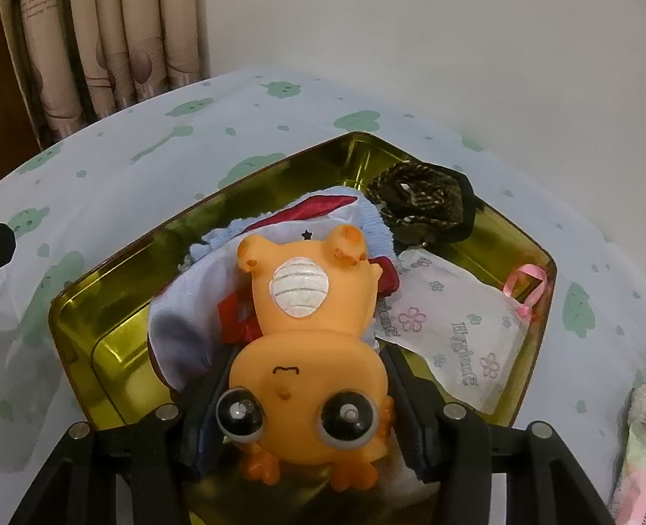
[request] What distance is the surface at x=371, y=169 from the camera at? Measure in millimeters. No need to be exact.
[reply] 231 mm
[request] Where along the depth axis is the surface at x=84, y=137, counting from the camera? Measure in millimeters. No need to be exact.
[reply] 271 mm
[request] Which is closer: the surface at x=236, y=298, the surface at x=237, y=56?
[reply] the surface at x=236, y=298
[request] How much is the distance from the surface at x=236, y=298 to the surface at x=565, y=399? Measure in millimeters. No need to be exact.
[reply] 222 mm
